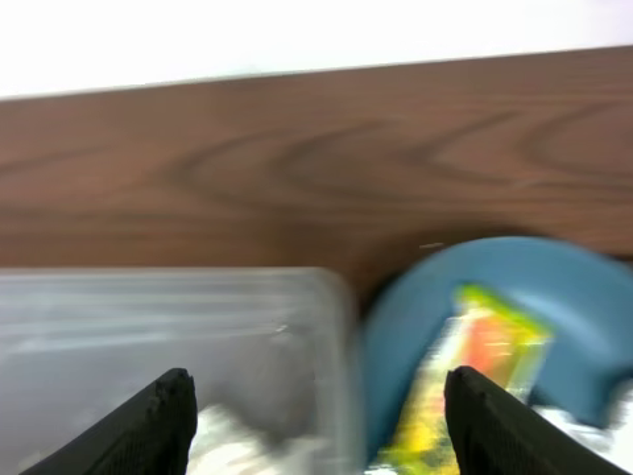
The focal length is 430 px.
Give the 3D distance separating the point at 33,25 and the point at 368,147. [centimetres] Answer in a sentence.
A straight line from the point at 33,25 to the point at 368,147 would be 28.2 centimetres long.
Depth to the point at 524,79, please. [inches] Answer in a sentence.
Measured from the camera, the point at 524,79 is 15.0 inches away.
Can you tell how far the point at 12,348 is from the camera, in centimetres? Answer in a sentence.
The camera sees the point at 12,348 at a depth of 28.8 centimetres.
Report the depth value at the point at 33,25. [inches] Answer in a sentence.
From where the picture was taken, the point at 33,25 is about 13.2 inches away.
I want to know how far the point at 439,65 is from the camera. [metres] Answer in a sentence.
From where the picture was taken, the point at 439,65 is about 0.393 metres away.
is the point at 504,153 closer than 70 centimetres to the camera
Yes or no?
Yes.
